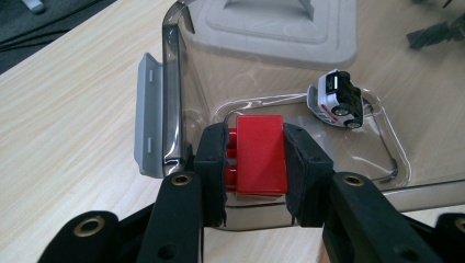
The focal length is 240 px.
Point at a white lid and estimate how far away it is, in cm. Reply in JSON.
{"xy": [274, 27], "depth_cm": 32.1}
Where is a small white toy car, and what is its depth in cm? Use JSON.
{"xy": [337, 99], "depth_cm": 21.5}
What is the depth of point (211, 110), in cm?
27.7
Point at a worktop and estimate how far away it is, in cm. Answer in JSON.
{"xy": [66, 110], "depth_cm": 28.2}
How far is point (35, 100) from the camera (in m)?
0.289
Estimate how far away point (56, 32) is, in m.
1.222
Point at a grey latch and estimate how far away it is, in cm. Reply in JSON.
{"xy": [149, 112], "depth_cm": 15.3}
